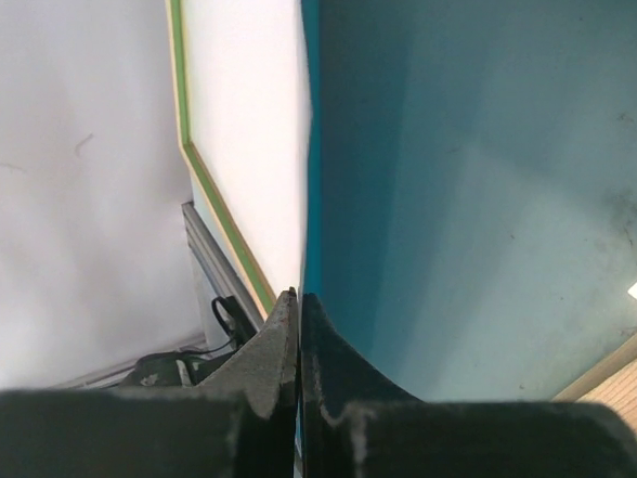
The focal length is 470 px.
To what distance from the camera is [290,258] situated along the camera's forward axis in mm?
345

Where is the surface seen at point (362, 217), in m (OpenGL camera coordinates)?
(0.022, 0.011, -0.240)

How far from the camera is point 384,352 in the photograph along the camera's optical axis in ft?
0.854

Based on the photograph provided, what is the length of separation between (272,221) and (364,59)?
0.178m

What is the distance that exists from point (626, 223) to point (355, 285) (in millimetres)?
160

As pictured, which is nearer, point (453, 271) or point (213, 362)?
point (453, 271)

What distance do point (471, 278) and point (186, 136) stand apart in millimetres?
422

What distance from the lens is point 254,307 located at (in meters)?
0.499

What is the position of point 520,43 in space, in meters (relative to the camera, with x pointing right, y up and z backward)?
(0.057, 0.056, -0.135)

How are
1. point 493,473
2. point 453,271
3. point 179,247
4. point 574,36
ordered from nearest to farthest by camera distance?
point 493,473 < point 574,36 < point 453,271 < point 179,247

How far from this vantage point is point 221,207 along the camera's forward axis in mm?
471

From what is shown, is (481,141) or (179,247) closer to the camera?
(481,141)

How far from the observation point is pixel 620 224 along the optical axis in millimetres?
123

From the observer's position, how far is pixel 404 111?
18.9cm

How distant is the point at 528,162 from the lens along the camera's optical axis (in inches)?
5.64

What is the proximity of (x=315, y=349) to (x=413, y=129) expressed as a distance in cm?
11.9

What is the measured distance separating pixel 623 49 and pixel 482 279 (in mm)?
88

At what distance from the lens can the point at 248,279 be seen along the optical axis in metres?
0.418

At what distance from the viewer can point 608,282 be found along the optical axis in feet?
0.428

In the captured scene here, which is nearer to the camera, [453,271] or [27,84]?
[453,271]

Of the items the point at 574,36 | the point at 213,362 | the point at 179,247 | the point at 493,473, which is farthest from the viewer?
the point at 179,247

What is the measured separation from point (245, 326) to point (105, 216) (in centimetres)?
28.3

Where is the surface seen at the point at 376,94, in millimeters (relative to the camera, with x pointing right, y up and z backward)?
(25, 62, -203)
